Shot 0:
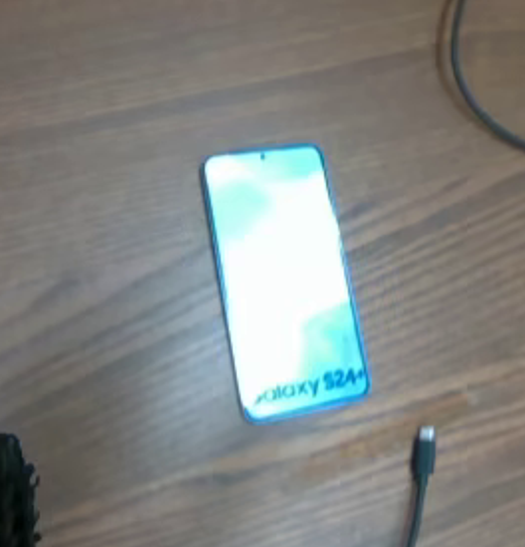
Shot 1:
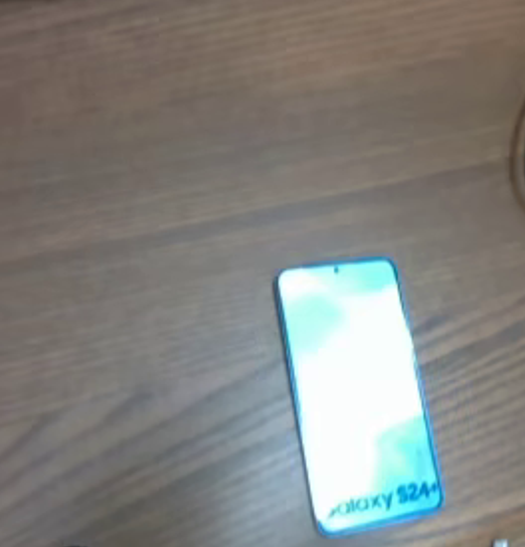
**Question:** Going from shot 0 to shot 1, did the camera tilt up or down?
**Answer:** Up.

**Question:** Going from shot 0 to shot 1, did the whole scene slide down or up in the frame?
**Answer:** Down.

